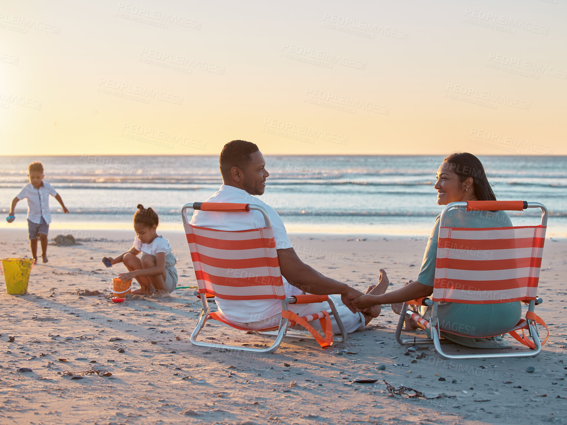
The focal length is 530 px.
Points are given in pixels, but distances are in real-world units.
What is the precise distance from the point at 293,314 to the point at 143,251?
2.48m

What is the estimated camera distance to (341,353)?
3.84 m

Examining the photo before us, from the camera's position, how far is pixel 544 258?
8.32 m

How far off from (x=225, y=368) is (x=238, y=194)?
1.19m

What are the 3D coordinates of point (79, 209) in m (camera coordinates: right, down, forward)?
(-7.03, -0.11, 18.20)

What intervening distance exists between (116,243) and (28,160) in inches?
2690

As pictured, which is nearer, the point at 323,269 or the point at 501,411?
the point at 501,411

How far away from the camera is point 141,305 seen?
5465mm

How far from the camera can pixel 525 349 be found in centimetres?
390

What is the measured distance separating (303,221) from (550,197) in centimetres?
1320

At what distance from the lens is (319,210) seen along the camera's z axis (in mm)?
17975

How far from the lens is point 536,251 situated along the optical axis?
11.6 feet

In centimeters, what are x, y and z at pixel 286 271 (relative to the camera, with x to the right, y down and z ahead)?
(2, 41, 364)

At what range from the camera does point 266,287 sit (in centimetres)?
364

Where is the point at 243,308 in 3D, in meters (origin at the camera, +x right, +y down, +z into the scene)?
(-0.29, 0.70, 3.80)

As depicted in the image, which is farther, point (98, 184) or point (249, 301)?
point (98, 184)

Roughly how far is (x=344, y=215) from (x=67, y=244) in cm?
907

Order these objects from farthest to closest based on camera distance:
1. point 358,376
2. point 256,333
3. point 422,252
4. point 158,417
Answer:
point 422,252 > point 256,333 > point 358,376 > point 158,417

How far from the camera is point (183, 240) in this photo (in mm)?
10626

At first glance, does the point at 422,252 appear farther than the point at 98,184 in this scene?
No

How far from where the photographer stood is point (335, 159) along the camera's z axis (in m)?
65.1

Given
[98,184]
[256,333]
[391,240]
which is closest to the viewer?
[256,333]

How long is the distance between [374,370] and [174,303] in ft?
9.05
